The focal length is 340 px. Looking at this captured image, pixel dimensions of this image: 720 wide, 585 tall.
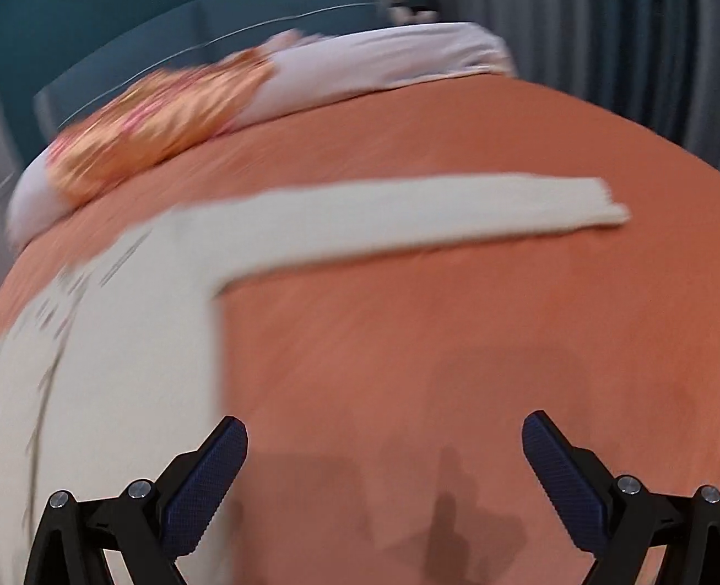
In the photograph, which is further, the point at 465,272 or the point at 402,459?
the point at 465,272

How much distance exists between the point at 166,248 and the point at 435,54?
0.907 meters

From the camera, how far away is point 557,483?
7.3cm

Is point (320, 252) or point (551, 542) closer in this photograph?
point (551, 542)

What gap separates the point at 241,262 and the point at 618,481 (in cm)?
30.7

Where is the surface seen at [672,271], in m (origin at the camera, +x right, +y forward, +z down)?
(0.283, 0.213, -0.027)

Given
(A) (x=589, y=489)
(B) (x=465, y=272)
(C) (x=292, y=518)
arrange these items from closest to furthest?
(A) (x=589, y=489) < (C) (x=292, y=518) < (B) (x=465, y=272)

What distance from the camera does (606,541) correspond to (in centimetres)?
4.4

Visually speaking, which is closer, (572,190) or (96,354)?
(96,354)

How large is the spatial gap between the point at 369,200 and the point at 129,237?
0.364m

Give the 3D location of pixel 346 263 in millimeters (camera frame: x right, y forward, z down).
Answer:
(-11, 285, -24)

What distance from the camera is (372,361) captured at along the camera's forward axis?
21.2cm

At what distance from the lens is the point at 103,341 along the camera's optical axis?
0.270 meters

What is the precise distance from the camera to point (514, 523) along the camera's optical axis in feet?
0.412

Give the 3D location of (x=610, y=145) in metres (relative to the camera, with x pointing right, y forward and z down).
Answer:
(0.411, 0.418, -0.259)

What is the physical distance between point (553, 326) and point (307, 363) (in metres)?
0.168

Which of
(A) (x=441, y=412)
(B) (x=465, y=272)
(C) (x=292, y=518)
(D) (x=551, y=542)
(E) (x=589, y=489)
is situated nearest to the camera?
(E) (x=589, y=489)

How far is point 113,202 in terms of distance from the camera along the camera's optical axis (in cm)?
63.4

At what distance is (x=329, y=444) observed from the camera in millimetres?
176

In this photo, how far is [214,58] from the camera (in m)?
1.263

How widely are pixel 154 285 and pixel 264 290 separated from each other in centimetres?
13.9

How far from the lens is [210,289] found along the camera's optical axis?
0.279 metres

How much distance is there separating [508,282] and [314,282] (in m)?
0.152
